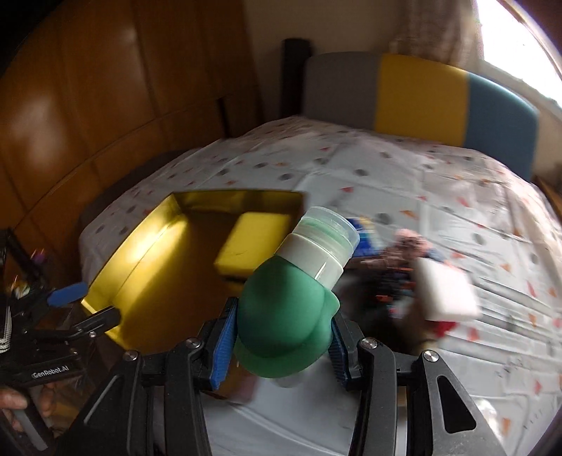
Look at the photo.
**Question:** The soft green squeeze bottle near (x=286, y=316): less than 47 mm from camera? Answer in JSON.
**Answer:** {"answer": false}

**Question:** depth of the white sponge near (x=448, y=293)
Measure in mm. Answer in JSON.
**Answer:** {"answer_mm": 139}

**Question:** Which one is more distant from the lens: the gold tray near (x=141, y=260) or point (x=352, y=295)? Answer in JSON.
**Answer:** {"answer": "gold tray near (x=141, y=260)"}

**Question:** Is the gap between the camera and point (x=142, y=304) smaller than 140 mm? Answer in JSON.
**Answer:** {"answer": false}

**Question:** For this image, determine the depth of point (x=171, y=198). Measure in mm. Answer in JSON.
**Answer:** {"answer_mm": 384}

